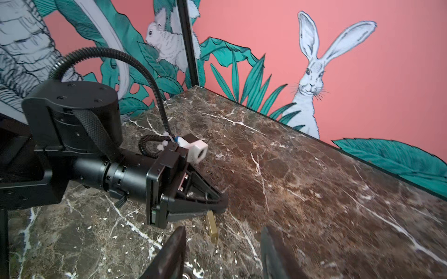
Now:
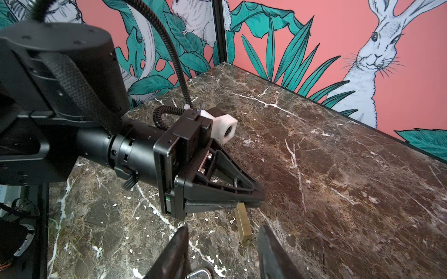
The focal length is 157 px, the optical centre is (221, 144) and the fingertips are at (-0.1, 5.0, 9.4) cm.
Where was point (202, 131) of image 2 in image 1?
[180, 158]
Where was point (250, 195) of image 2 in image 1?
[217, 204]
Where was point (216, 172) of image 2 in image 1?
[191, 188]
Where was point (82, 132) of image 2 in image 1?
[80, 161]
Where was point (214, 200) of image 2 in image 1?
[190, 210]
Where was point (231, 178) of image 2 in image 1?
[203, 192]
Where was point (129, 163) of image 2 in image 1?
[121, 186]
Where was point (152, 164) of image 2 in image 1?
[142, 186]
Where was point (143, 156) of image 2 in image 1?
[135, 180]
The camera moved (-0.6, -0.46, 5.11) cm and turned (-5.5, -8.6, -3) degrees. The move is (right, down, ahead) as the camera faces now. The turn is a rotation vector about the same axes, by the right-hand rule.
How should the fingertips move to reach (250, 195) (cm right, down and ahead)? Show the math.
In image 1: (217, 204)
Lens distortion: small
Corrected for the turn = (217, 204) rotated by (5.5, 8.6, 3) degrees = (238, 188)
Parallax in x = 238 − 250 = -12 px
Pixels from centre = 238 − 221 = 17 px
Depth = (focal length × move right − pixels from centre × move ahead) ÷ parallax = (157 × (-0.6) − 17 × 5.11) ÷ (-12) = (-94.2 − 86.87) ÷ (-12) = -181.07 ÷ (-12) = 15.1 cm
Right of the camera ≈ 2.8 cm
Down from the camera ≈ 4.6 cm
Offset = (right, down, depth) − fingertips = (2.8, 4.6, 15.1) − (-0.1, 5.0, 9.4) = (2.9, -0.4, 5.7) cm
Between the fingers? no
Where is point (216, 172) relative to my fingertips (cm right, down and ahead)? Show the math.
In image 1: (191, 188)
Lens distortion: small
Corrected for the turn = (191, 188) rotated by (5.5, 8.6, 3) degrees = (214, 171)
Parallax in x = 214 − 216 = -2 px, too small to triangulate
Estimated depth ≈ 18.6 cm
Right of the camera ≈ -0.6 cm
Down from the camera ≈ 3.1 cm
Offset = (right, down, depth) − fingertips = (-0.6, 3.1, 18.6) − (-0.1, 5.0, 9.4) = (-0.5, -1.9, 9.2) cm
Between the fingers? no
